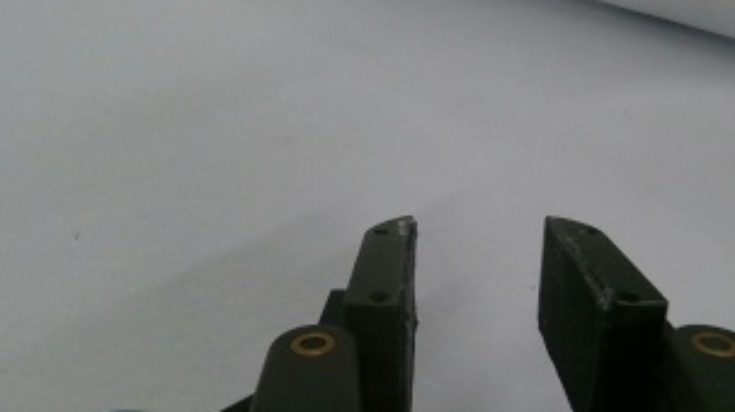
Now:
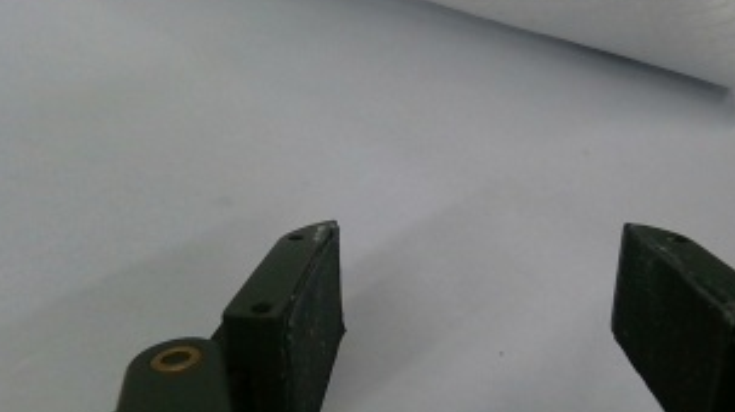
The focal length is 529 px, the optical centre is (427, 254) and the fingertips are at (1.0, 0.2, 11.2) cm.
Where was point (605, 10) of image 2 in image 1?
out of view
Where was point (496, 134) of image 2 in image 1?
[540, 99]
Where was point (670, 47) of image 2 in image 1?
[715, 8]
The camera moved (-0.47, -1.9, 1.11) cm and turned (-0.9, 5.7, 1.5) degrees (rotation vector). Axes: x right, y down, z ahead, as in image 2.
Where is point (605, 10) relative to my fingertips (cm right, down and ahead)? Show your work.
In image 1: out of view, so can't triangulate
Estimated depth ~ 17.6 cm
Right of the camera = (x - centre x) * depth / focal length = (605 - 427) * 17.6 / 529 = 5.9 cm
Down from the camera = (y - centre y) * depth / focal length = (10 - 254) * 17.6 / 529 = -8.1 cm
From the fingertips = (right, down, depth) - fingertips = (5.9, -8.1, 17.6) - (1.0, 0.2, 11.2) = (4.9, -8.3, 6.4) cm
Between the fingers? no
